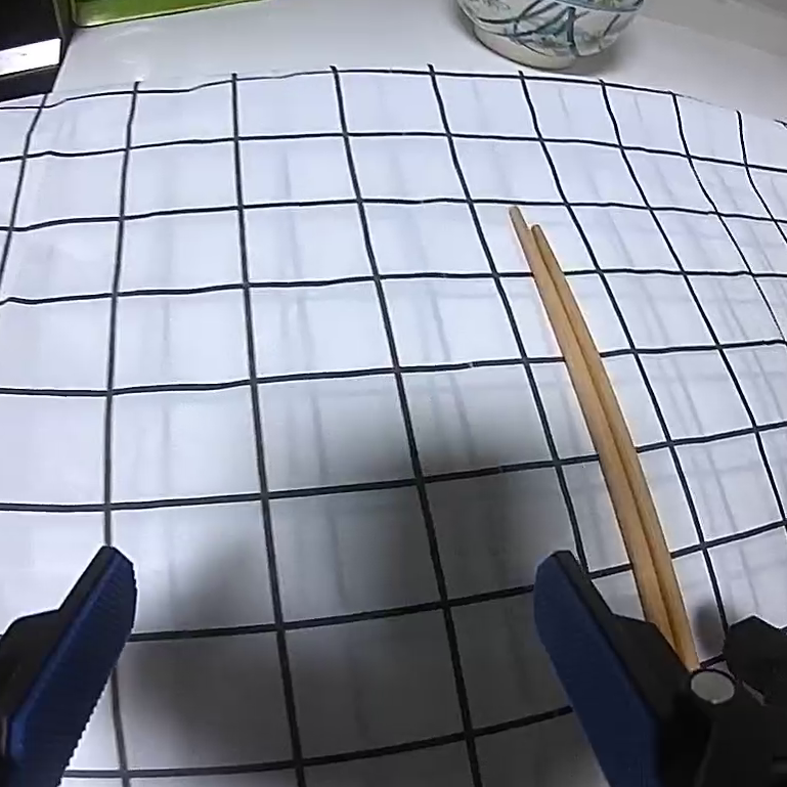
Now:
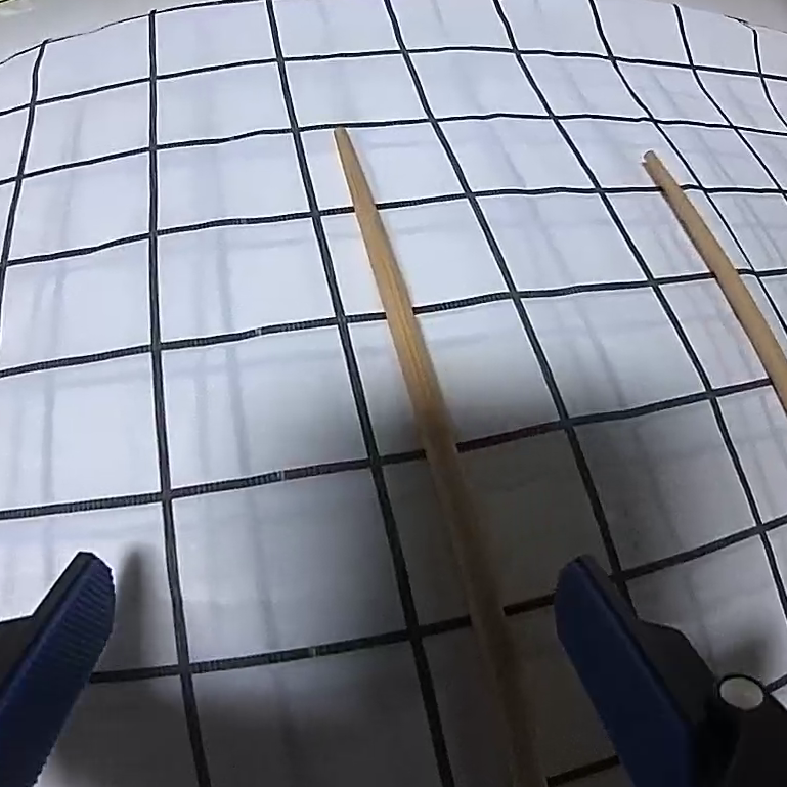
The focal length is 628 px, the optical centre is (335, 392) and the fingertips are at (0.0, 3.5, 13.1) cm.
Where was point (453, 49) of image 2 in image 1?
[577, 142]
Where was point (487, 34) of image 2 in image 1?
[601, 130]
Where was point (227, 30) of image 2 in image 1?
[401, 99]
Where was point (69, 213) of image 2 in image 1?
[295, 249]
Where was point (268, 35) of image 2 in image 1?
[435, 110]
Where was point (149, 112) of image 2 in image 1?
[348, 166]
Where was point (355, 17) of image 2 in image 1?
[502, 103]
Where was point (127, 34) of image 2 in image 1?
[315, 86]
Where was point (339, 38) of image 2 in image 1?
[491, 121]
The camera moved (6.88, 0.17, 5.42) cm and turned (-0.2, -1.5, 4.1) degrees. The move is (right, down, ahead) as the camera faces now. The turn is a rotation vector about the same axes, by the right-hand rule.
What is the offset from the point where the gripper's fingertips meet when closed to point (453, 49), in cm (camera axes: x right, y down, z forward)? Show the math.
Match in image 1: (577, 142)
Lens distortion: too large to triangulate
Depth: about 21.4 cm
Right of the camera: about 4.6 cm
Down from the camera: about -13.3 cm
Offset = (right, down, depth) - fingertips = (4.6, -13.3, 21.4) - (0.0, 3.5, 13.1) = (4.6, -16.8, 8.3) cm
If I closed now, would that point be between the fingertips? no
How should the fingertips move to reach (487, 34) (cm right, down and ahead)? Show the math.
Match in image 1: (601, 130)
Lens distortion: too large to triangulate
Depth: about 21.7 cm
Right of the camera: about 6.1 cm
Down from the camera: about -14.4 cm
Offset = (right, down, depth) - fingertips = (6.1, -14.4, 21.7) - (0.0, 3.5, 13.1) = (6.1, -17.9, 8.6) cm
If I closed now, would that point be between the fingertips? no
